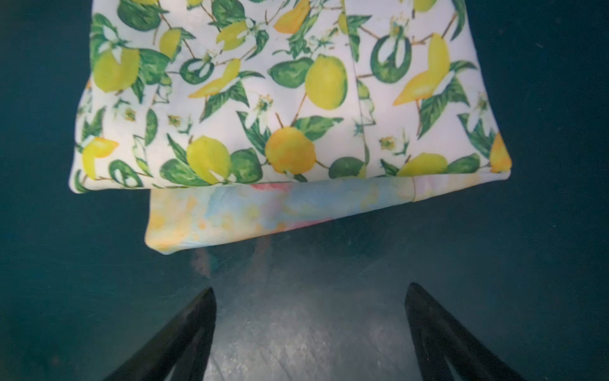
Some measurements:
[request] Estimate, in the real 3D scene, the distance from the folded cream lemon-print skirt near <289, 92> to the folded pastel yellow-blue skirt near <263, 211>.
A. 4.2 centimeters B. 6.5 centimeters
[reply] B.
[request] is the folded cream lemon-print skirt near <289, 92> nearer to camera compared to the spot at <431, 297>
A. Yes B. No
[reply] B.
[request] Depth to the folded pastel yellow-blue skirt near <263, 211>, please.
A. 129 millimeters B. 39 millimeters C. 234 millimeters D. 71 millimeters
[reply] A.
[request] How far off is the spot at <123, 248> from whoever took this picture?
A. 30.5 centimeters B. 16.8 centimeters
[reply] B.
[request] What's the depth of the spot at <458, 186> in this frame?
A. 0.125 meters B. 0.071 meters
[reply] A.
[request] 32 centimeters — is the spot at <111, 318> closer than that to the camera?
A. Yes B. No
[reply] A.
